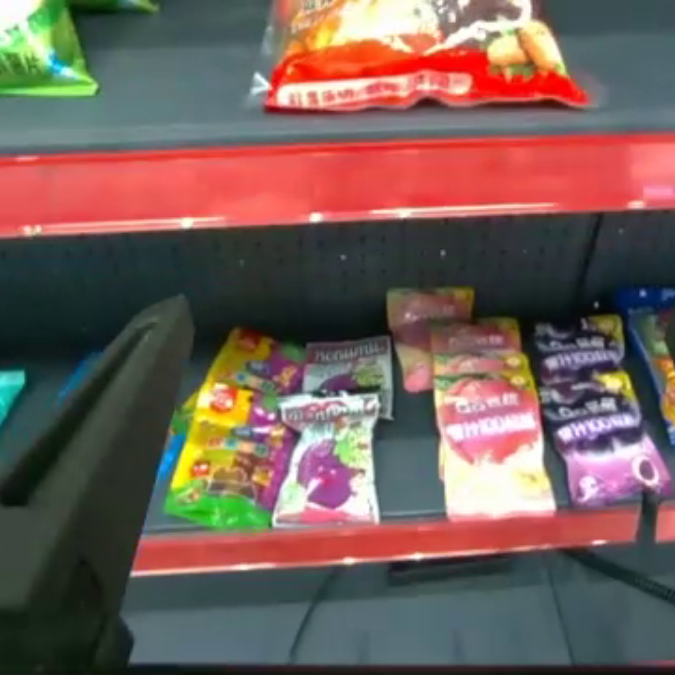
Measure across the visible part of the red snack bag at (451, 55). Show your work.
Physical span ≈ 15.5 cm
Opposite edges: (274, 55), (561, 55)
Apparent span = 561 - 274 = 287 px
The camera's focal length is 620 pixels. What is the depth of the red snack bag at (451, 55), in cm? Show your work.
Distance = focal length * physical span / apparent span = 620 * 15.5 / 287 = 33.5 cm
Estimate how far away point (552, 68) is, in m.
0.332
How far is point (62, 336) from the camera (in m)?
0.764
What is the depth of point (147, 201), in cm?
31.3
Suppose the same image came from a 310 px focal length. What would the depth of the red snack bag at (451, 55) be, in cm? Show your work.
Distance = focal length * physical span / apparent span = 310 * 15.5 / 287 = 16.7 cm
